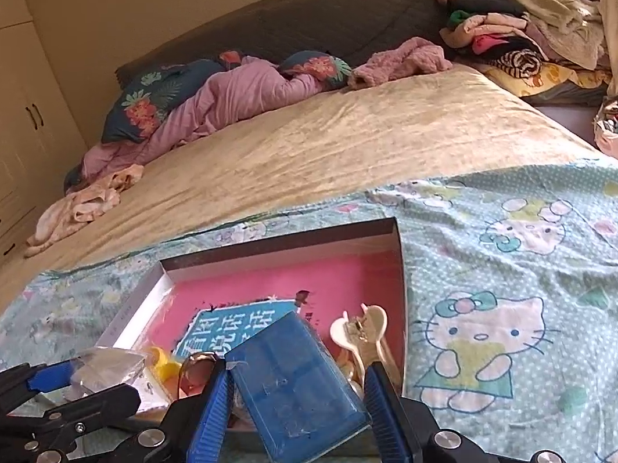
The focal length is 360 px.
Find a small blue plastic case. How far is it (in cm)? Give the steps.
Position in the image: (303, 408)
Opposite edges: (251, 417), (336, 365)
Apparent span = √((336 − 251)² + (417 − 365)²) = 100 px
Real span ≈ 3.0 cm
Depth = focal length × real span ÷ apparent span = 360 × 3.0 ÷ 100 = 10.8 cm
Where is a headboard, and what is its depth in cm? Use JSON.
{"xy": [348, 17], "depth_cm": 153.2}
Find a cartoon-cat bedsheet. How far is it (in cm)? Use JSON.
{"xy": [574, 321], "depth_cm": 20.7}
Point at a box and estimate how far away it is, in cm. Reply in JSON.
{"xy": [336, 269], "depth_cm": 36.5}
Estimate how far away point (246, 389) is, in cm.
10.8
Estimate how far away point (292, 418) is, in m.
0.098
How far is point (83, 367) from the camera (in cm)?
21.1
